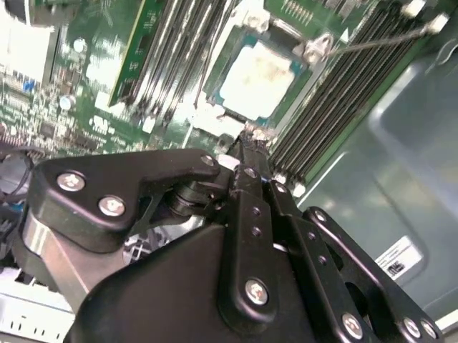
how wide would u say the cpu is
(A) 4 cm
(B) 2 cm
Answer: (A)
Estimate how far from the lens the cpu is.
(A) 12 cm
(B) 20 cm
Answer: (B)
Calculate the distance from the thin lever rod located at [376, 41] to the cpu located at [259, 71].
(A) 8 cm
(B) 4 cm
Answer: (A)
